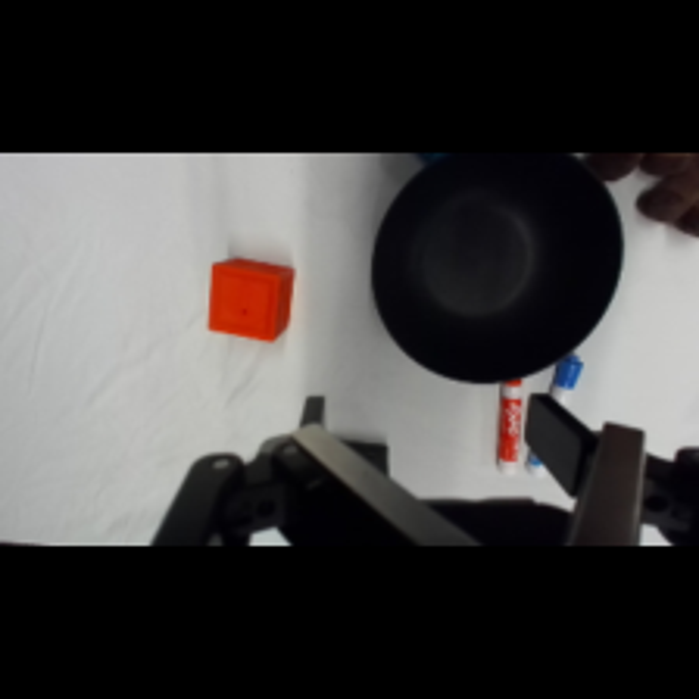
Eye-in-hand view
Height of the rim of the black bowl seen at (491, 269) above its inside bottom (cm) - 5.5 centimeters
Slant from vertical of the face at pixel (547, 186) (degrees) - 26 degrees
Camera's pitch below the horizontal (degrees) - 73 degrees
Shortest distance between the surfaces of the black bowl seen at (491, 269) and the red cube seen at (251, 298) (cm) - 7.3 centimeters
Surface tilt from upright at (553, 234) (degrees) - 43 degrees
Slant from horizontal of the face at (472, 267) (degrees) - 1 degree
